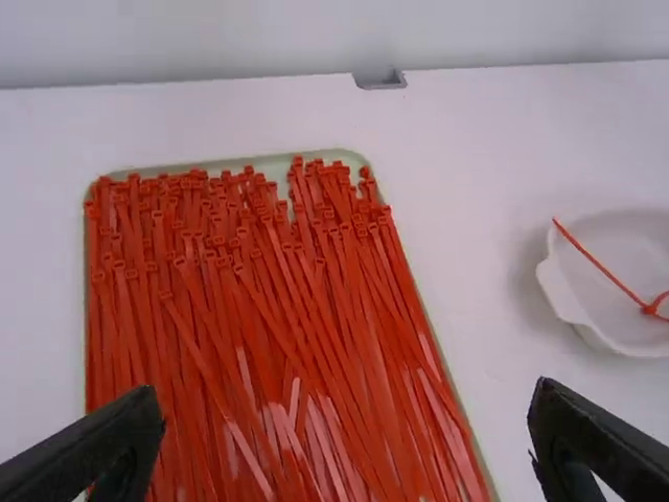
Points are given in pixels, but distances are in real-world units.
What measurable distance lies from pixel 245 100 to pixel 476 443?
15.65 inches

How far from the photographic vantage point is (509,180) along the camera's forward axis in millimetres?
453

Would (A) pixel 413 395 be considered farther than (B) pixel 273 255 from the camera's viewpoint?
No

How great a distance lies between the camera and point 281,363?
304 mm

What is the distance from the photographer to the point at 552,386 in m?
0.085

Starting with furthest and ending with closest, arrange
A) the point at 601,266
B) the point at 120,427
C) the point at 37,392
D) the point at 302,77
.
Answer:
the point at 302,77, the point at 601,266, the point at 37,392, the point at 120,427

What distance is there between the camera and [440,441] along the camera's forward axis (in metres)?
0.297

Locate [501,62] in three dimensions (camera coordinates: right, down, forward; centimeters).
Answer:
(22.3, -27.3, 57.3)

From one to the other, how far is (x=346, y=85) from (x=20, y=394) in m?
0.427

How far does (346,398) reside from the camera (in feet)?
0.974

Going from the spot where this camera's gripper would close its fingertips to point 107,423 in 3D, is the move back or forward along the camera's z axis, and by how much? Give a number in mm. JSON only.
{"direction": "back", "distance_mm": 22}

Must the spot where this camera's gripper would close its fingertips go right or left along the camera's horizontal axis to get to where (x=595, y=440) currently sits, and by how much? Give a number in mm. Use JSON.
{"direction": "right", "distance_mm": 43}

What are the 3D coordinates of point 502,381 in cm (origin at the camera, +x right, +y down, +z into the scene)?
(13.2, 10.5, 33.7)

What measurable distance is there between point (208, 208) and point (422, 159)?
232 millimetres

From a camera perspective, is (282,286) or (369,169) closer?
(282,286)

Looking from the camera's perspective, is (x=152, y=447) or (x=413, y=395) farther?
(x=413, y=395)

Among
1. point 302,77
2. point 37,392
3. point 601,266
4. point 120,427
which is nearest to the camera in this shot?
point 120,427

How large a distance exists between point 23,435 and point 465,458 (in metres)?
0.297

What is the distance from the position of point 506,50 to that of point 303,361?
1.674ft

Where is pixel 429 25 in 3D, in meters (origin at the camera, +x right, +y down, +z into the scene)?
(0.104, -0.279, 0.492)

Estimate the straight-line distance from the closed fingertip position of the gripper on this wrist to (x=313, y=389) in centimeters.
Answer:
21.4

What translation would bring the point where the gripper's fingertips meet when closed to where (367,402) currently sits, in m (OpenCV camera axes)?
(0.017, 0.074, 0.206)

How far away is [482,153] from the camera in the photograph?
467 millimetres

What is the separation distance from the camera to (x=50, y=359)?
282 millimetres

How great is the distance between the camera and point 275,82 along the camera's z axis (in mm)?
468

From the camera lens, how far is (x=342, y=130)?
447 mm

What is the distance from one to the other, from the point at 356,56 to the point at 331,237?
271 millimetres
